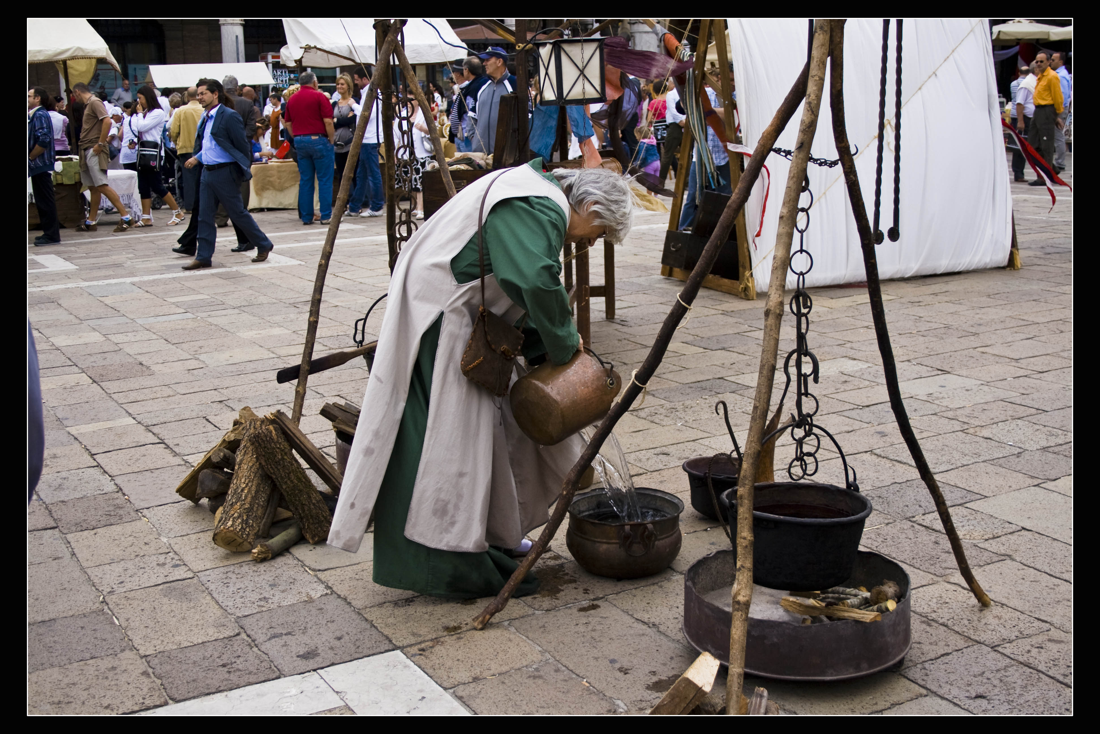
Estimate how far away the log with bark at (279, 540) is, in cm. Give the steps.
Endpoints: (252, 558), (300, 529)
Actual size ~ 20.1 cm
Apparent size = sqrt((300 - 252)**2 + (558 - 529)**2) = 56 px
Focal length ~ 1020 px
Depth = focal length * actual size / apparent size = 1020 * 20.1 / 56 = 366.1 cm
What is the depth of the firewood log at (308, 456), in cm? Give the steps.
Endpoints: (273, 413), (341, 487)
Actual size ~ 38.6 cm
Apparent size = sqrt((341 - 273)**2 + (487 - 413)**2) = 100 px
Depth = focal length * actual size / apparent size = 1020 * 38.6 / 100 = 393.7 cm
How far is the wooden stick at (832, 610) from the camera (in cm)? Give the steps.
Endpoints: (780, 602), (878, 620)
Actual size ~ 26.9 cm
Apparent size = sqrt((878 - 780)**2 + (620 - 602)**2) = 100 px
Depth = focal length * actual size / apparent size = 1020 * 26.9 / 100 = 274.4 cm
